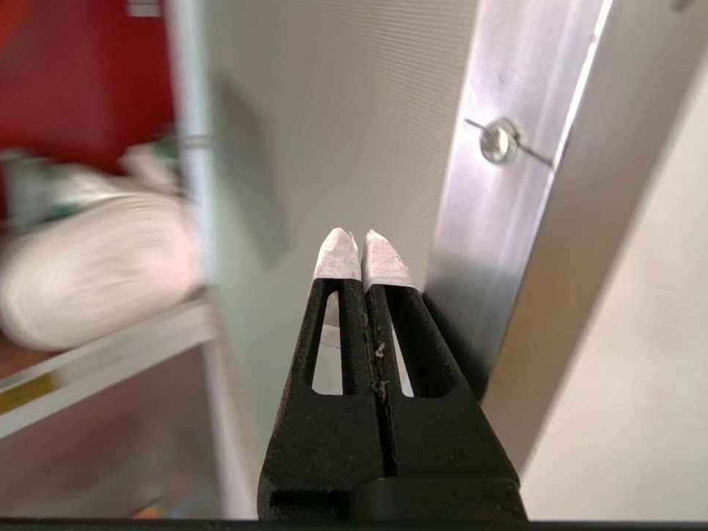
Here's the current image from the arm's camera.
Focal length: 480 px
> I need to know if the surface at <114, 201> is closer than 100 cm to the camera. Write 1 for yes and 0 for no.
1
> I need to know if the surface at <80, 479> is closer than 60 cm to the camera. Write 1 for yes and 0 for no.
0
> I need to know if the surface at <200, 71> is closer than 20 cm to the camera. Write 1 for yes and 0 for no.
0
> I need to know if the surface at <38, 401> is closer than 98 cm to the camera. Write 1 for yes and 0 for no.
1
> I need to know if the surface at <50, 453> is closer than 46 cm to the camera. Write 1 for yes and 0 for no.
0
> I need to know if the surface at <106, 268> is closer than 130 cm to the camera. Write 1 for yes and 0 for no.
1
